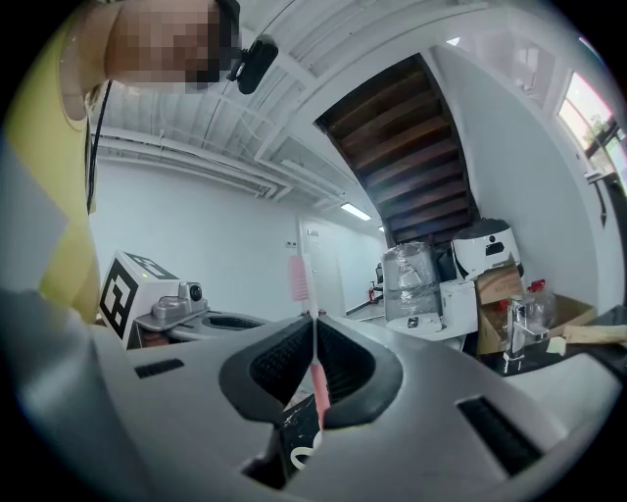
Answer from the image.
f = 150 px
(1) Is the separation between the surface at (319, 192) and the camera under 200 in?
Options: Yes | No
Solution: Yes
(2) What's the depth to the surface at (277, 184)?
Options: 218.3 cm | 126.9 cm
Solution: 218.3 cm
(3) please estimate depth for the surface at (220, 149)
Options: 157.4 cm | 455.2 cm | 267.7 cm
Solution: 157.4 cm
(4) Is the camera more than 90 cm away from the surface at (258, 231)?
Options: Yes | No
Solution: Yes
